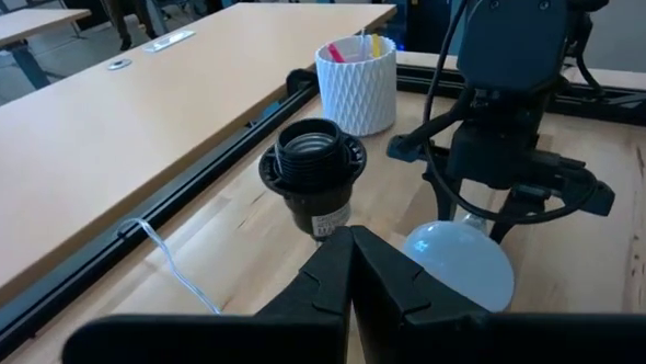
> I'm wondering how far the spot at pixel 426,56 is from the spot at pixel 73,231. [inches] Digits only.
28.1
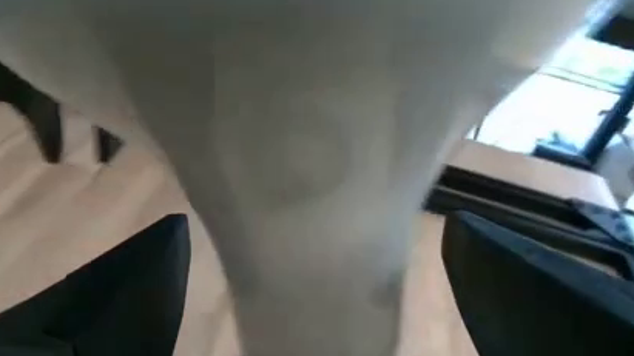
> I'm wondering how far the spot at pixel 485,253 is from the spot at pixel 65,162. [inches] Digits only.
18.9
